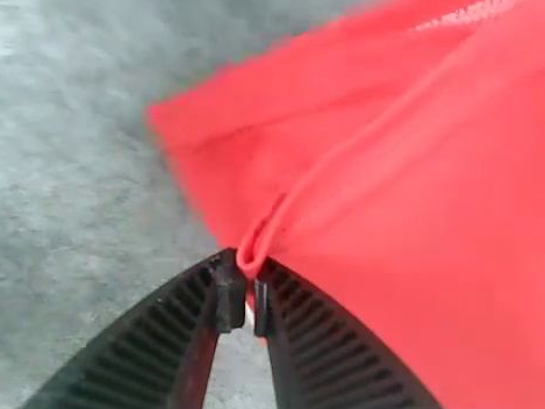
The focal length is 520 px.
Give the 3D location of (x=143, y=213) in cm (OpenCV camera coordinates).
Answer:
(-4.6, 0.3, 18.8)

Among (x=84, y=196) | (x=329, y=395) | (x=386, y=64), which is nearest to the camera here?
(x=329, y=395)

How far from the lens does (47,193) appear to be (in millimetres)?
184

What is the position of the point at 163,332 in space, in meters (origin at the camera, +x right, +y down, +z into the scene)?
(-0.021, 0.024, 0.101)

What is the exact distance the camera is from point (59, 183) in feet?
0.599

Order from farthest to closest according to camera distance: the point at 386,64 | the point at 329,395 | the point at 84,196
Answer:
the point at 84,196 > the point at 386,64 > the point at 329,395

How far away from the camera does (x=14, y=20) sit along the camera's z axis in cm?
16.2

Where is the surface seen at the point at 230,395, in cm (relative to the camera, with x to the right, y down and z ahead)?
(-1.7, 7.8, 21.8)

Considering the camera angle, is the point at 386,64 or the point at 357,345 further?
the point at 386,64

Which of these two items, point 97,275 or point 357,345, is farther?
point 97,275

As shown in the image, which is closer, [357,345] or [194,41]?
[357,345]

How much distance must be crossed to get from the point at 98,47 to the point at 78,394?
0.385 ft

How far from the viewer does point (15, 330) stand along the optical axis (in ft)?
0.666

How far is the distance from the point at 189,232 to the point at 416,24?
10.5 cm

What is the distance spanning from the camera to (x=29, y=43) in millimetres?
165

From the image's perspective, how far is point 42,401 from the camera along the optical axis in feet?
0.266

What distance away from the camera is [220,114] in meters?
0.167

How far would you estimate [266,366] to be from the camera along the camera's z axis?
0.698ft

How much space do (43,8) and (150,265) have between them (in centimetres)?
9.3

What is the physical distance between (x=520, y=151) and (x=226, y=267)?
11.1cm

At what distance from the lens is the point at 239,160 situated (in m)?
0.172

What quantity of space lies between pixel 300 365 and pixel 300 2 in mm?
115
